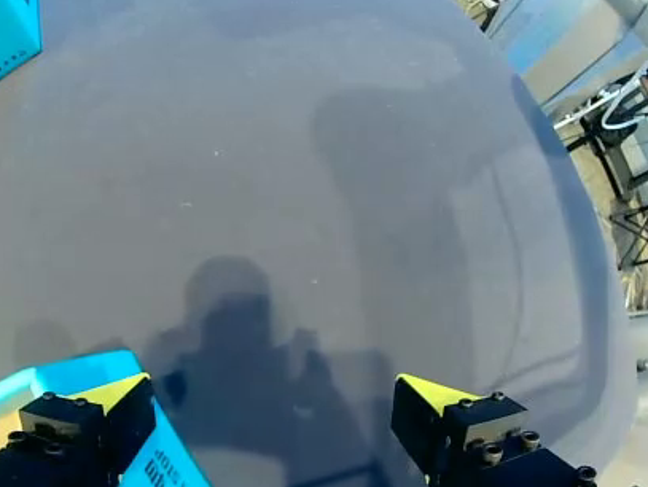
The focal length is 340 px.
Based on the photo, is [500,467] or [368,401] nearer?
[500,467]

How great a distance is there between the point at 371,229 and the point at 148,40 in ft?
1.109

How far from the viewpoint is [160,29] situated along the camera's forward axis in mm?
315

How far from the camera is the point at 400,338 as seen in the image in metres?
0.296

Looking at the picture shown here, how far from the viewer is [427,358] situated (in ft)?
0.980

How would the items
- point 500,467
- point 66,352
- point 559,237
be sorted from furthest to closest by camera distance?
point 559,237
point 66,352
point 500,467

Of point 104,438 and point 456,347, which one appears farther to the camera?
point 456,347

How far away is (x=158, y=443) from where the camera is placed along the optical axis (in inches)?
7.45

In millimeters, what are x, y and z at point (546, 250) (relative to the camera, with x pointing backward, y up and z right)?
(-368, -7, 291)

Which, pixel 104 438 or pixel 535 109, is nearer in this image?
pixel 104 438

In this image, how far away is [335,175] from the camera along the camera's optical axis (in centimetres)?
31.7

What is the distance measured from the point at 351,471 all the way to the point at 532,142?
472 millimetres

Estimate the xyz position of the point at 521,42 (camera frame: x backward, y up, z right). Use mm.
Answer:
(-619, 493, 511)

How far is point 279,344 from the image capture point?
27.1 centimetres

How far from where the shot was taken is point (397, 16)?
403 millimetres

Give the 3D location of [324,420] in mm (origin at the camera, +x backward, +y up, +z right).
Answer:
(-265, -154, 4)

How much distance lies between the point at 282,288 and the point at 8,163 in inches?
13.19

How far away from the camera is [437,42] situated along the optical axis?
16.03 inches

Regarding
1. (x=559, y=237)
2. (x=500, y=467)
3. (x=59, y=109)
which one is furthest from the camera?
(x=559, y=237)

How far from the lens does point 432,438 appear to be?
8.1 centimetres

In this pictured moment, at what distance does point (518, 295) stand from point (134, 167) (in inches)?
16.84

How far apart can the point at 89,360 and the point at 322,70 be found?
353 millimetres

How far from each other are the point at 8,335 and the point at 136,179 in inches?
8.13
